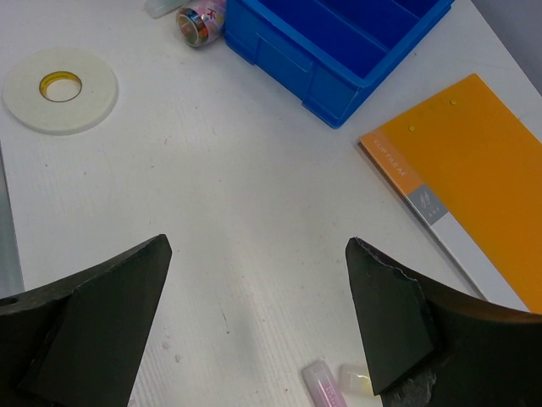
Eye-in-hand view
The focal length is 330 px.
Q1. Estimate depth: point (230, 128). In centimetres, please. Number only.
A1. 38.1

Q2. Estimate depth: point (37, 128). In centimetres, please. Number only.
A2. 33.6

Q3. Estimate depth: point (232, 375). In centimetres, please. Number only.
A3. 29.1

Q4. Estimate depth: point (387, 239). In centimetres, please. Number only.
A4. 36.4

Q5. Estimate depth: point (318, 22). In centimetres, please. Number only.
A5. 42.0

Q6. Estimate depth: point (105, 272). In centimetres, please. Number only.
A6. 9.9

